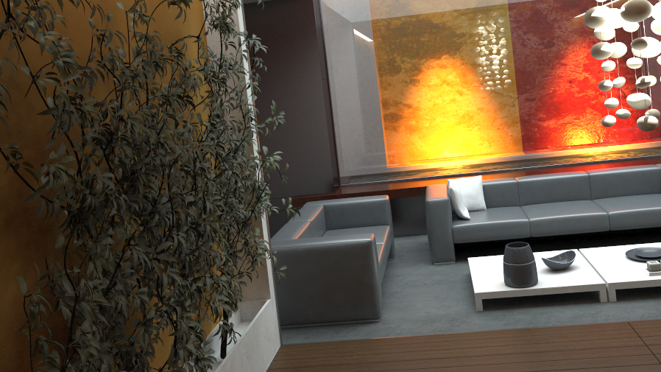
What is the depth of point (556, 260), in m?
5.420
